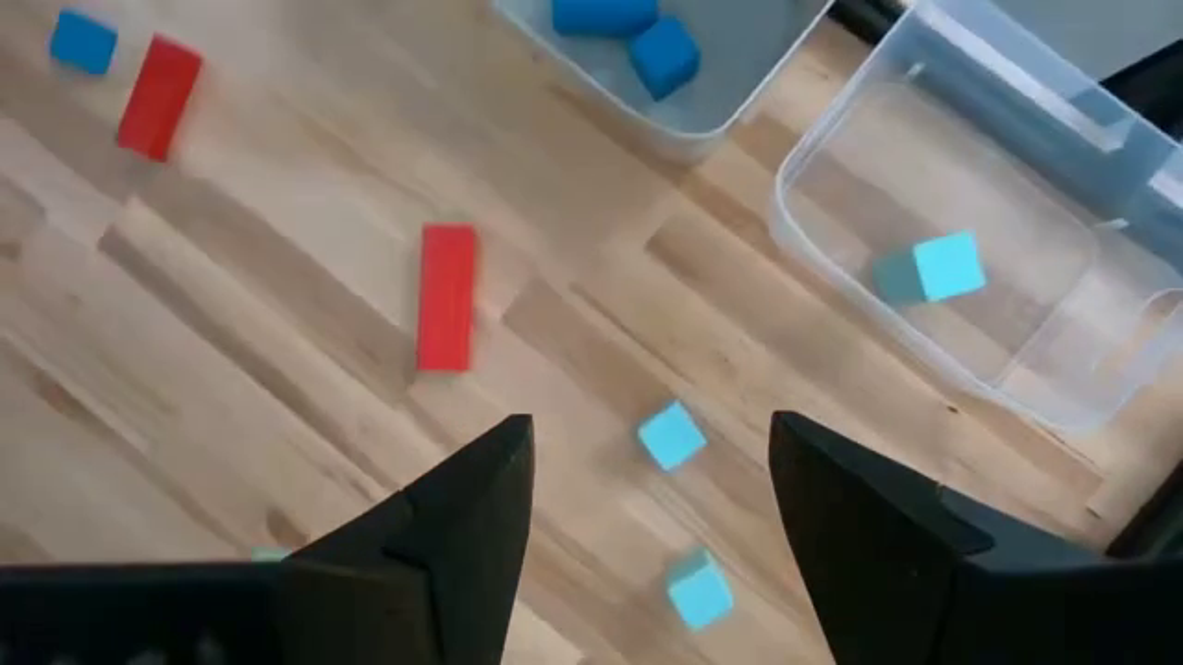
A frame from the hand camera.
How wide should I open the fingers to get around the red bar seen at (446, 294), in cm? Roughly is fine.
Approximately 3 centimeters.
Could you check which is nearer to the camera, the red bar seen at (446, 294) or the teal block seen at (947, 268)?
The teal block.
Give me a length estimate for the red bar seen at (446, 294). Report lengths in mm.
Approximately 94 millimeters.
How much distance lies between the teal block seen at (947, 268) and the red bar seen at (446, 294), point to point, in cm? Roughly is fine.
Approximately 29 centimeters.
